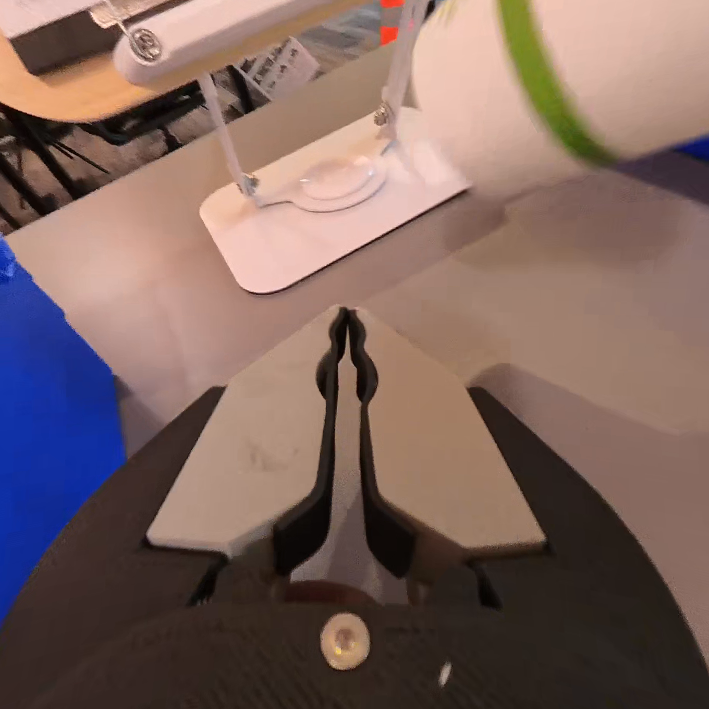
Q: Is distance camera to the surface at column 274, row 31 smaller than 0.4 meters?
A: Yes
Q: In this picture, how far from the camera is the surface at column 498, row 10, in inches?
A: About 3.9 inches
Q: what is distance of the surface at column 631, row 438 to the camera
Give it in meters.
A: About 0.185 meters
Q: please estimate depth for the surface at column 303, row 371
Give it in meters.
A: About 0.100 meters
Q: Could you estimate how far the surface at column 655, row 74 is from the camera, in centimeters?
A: About 8.4 centimeters
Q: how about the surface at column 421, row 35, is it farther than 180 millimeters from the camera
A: No
